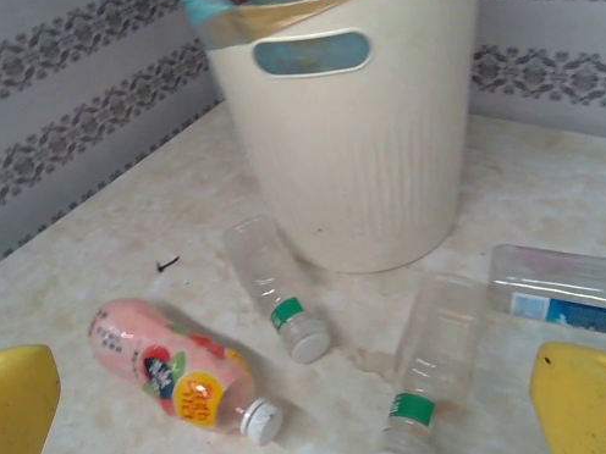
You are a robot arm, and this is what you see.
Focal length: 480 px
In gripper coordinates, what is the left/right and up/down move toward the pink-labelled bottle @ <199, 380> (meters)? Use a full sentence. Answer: To line the gripper up with the pink-labelled bottle @ <199, 380> in its own frame, it should move 0.072 m left and 0.231 m down.
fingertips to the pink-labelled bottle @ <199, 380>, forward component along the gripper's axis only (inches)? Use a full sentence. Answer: The pink-labelled bottle @ <199, 380> lies ahead of the gripper tips, along the gripper axis, by 8.2 in.
